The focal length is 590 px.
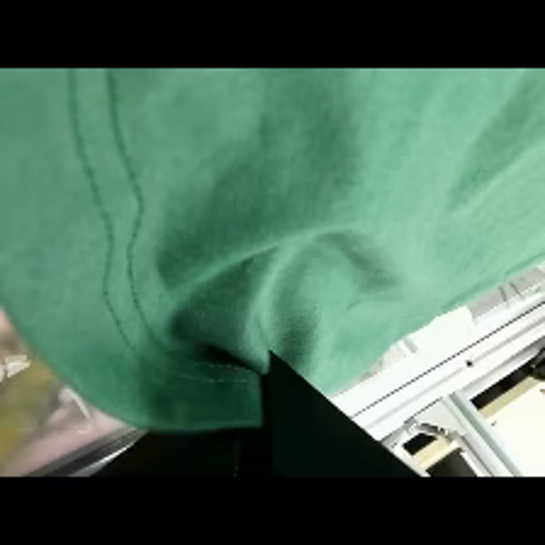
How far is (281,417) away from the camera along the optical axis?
0.128 m

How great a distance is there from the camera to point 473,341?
424 mm

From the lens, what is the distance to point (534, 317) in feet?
1.506

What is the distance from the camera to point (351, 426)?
120mm

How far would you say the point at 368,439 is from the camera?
115 mm

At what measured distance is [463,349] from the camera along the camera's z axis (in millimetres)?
427

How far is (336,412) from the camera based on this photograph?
0.126m
